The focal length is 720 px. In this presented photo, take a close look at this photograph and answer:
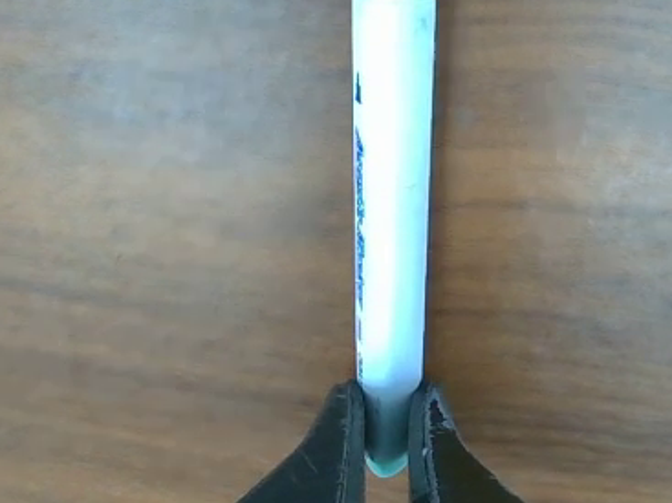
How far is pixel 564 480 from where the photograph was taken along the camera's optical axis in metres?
0.15

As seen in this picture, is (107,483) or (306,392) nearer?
(306,392)

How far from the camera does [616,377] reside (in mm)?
140

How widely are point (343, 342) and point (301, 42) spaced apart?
0.193 ft

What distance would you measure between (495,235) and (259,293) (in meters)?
0.05

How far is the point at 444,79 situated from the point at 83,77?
0.209ft

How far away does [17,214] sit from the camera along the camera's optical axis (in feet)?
0.49

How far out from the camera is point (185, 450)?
6.60 inches

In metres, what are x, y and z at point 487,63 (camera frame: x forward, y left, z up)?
(0.120, -0.025, 0.031)

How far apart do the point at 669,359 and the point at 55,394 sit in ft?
0.44

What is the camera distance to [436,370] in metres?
0.15

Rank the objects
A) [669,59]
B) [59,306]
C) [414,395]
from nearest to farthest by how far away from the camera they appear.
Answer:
1. [669,59]
2. [414,395]
3. [59,306]

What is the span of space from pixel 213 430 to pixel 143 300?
0.04m

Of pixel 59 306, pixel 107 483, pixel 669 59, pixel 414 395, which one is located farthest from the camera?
pixel 107 483

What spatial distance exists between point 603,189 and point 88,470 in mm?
135

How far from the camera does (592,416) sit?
0.14 metres

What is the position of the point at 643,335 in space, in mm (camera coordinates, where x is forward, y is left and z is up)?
(135, -60, -16)

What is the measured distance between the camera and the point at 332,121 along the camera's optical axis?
0.423ft

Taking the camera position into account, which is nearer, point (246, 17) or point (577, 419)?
point (246, 17)

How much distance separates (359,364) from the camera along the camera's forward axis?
0.14m

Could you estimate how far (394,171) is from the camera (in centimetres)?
11.6

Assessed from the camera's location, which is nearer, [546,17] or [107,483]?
[546,17]

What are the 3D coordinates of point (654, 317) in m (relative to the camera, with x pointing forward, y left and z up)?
(0.133, -0.061, -0.013)
